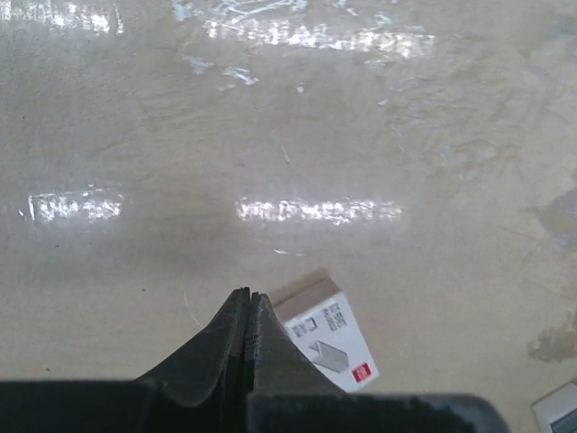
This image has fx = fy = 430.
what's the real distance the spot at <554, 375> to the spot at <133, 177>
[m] 0.268 meters.
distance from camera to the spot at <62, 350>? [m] 0.180 meters.
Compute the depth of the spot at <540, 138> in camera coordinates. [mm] 203 millimeters.
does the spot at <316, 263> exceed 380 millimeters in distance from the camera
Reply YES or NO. NO.
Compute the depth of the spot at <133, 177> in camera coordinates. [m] 0.164 meters.
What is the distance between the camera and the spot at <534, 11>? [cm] 18.2 centimeters.
